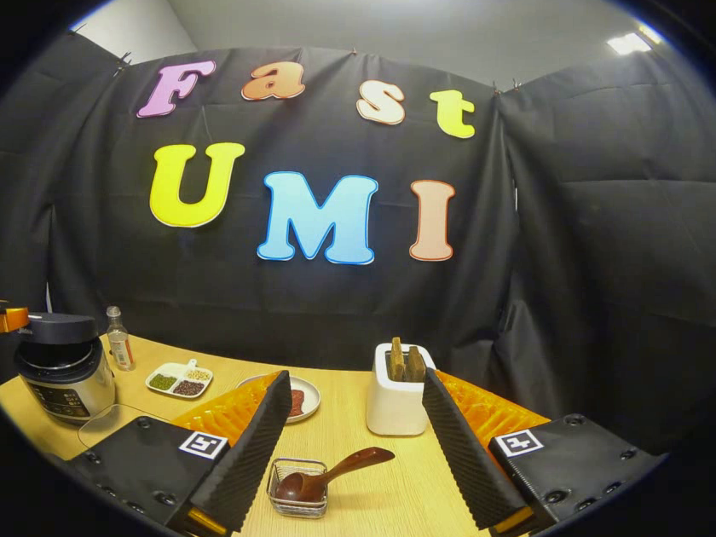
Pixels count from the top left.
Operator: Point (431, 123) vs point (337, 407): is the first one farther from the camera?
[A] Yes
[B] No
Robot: [A]
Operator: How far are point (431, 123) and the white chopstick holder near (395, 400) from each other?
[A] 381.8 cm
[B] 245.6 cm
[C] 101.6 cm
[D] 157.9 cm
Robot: [C]
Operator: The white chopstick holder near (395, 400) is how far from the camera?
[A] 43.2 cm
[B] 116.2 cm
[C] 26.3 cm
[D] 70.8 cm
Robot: [A]
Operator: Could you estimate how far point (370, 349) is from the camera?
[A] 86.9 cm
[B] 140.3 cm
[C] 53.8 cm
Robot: [A]
